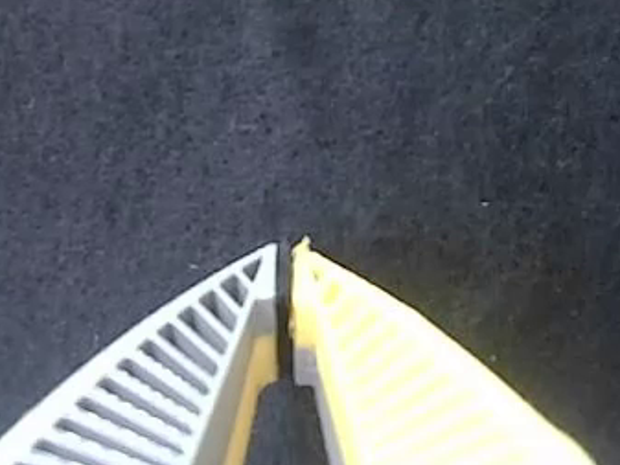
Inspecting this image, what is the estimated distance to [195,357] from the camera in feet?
0.357

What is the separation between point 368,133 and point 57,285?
6.0 cm

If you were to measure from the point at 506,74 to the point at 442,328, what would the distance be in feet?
0.141

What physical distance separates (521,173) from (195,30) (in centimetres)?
6.1

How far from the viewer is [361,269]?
0.458ft

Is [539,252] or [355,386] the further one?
[539,252]

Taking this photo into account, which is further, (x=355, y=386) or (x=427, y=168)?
(x=427, y=168)

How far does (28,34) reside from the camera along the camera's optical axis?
0.486 feet

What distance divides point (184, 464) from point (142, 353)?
2.0 centimetres

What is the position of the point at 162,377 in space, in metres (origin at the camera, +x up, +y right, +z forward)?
(-0.017, -0.017, 0.102)

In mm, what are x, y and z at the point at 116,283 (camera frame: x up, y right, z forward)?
(-9, -33, 147)

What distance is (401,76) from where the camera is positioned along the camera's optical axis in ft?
0.452

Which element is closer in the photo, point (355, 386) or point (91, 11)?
point (355, 386)

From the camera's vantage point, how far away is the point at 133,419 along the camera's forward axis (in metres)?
0.096

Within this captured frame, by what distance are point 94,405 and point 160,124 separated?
0.060 meters

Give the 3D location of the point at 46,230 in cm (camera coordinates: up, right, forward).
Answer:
(0.0, -4.6, 14.9)

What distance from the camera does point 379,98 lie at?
0.139 metres

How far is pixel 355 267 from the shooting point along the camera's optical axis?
140mm

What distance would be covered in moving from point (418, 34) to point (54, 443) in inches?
3.32

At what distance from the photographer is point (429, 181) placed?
0.138 m

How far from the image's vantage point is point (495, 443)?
0.090 meters
